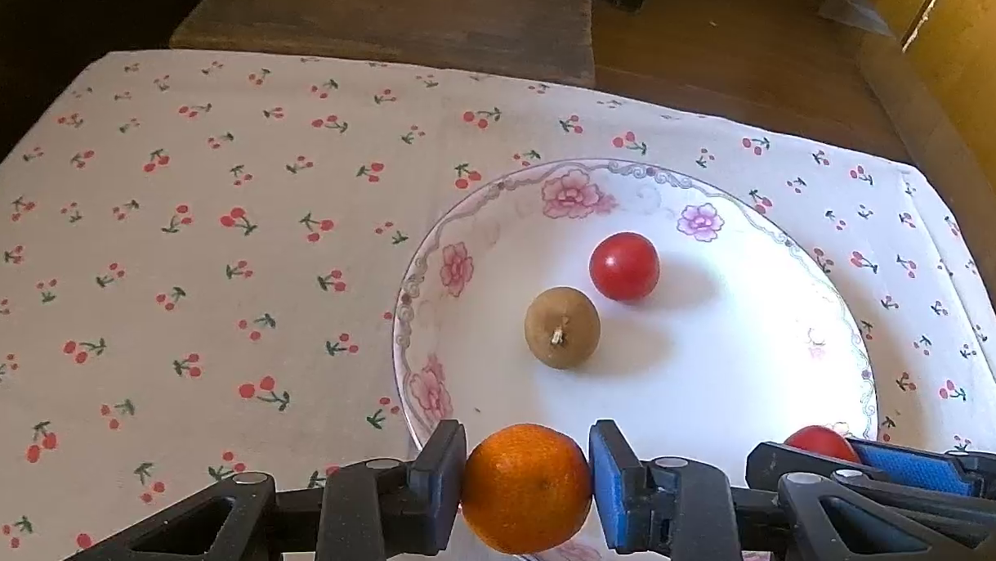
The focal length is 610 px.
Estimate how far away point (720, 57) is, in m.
0.91
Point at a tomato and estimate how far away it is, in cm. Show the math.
Pixel: (623, 265)
Edges: (589, 267), (658, 267)
Size in the image = 658 - 589 = 69 px
True size ≈ 2.8 cm
Distance = focal length · true size / size in the image = 610 · 2.8 / 69 = 24.8 cm
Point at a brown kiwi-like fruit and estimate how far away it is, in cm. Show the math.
Pixel: (560, 316)
Edges: (562, 287), (562, 369)
Size in the image = 369 - 287 = 82 px
True size ≈ 3.0 cm
Distance = focal length · true size / size in the image = 610 · 3.0 / 82 = 22.3 cm
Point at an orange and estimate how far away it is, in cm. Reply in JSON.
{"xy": [528, 476], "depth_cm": 13.4}
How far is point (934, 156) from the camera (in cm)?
81.9
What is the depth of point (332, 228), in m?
0.26
